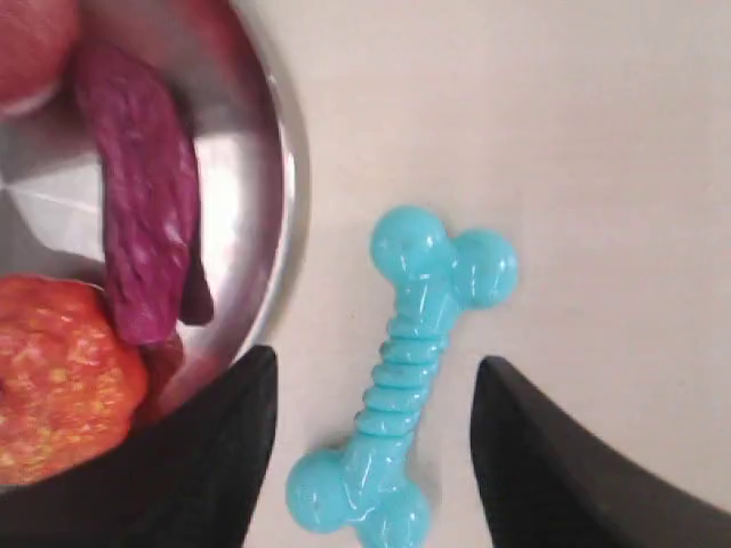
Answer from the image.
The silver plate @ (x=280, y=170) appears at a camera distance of 244 millimeters.
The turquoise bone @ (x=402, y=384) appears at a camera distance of 226 millimeters.
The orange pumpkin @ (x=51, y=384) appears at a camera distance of 203 millimeters.
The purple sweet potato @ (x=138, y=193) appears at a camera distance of 218 millimeters.
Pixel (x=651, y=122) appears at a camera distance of 240 millimeters.
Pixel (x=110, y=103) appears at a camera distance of 217 millimeters.
